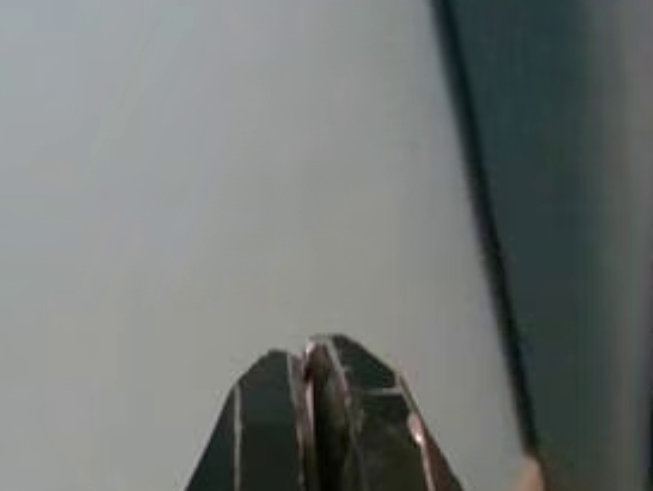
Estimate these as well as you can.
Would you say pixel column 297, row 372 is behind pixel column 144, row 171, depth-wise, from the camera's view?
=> no
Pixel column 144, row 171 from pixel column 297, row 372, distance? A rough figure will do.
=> Looks like 28 centimetres.
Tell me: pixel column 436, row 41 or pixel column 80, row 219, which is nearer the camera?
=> The nearer one is pixel column 80, row 219.
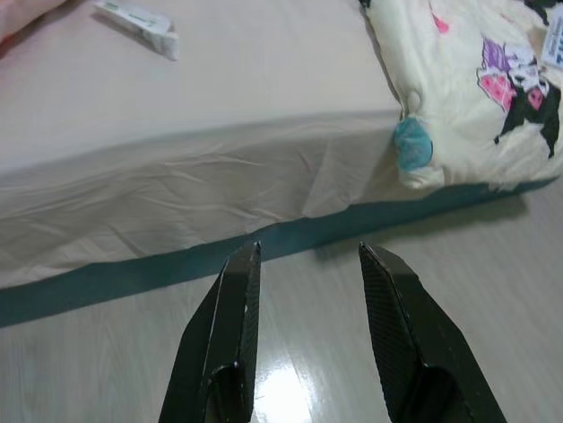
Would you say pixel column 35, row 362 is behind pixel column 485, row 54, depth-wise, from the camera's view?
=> yes
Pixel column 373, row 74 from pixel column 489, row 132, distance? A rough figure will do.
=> Looks like 22 centimetres.
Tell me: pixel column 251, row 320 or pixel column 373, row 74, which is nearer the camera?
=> The nearer one is pixel column 251, row 320.
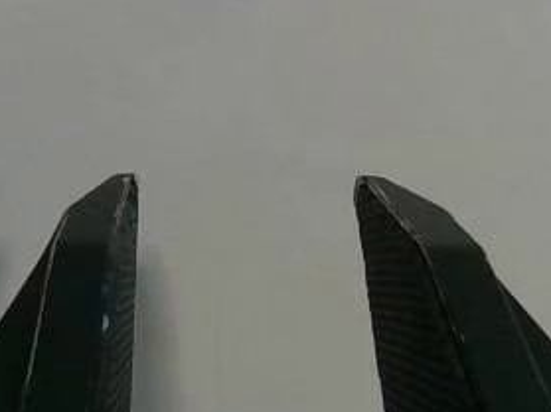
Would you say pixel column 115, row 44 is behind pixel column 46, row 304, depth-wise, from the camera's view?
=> yes
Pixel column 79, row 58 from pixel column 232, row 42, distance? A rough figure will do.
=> Looks like 4 centimetres.
